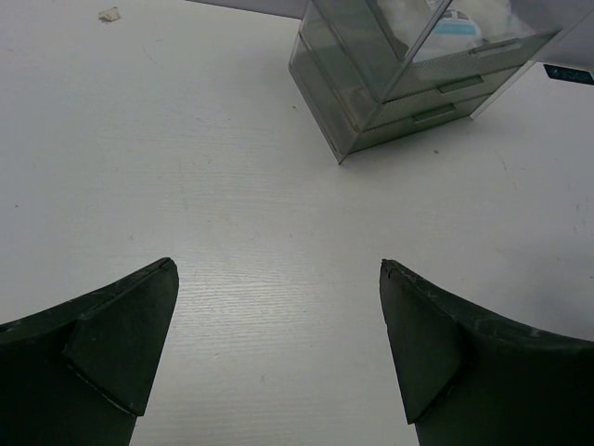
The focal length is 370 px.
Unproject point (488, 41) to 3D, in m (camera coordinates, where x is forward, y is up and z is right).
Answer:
(0.387, 0.199, 0.213)

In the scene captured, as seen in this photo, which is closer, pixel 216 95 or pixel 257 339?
pixel 257 339

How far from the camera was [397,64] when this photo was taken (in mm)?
323

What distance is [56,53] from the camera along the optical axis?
427 millimetres

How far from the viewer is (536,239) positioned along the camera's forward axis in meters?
0.490

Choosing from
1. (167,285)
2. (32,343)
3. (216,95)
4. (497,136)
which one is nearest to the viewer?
(32,343)

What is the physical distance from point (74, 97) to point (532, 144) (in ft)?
2.104

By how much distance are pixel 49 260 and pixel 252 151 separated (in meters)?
0.240

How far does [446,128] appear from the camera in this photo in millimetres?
530

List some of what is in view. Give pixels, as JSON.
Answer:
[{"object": "small pale scrap", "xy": [110, 14]}]

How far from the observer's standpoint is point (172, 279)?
144mm

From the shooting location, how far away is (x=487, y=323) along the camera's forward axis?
80mm

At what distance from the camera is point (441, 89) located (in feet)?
1.314

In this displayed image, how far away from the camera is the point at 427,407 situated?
9.6 cm

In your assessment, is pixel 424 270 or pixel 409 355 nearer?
pixel 409 355

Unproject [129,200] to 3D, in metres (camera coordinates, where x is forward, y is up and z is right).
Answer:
(0.382, 0.028, -0.169)

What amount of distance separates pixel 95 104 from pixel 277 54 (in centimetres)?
24.8

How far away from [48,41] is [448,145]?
0.533m
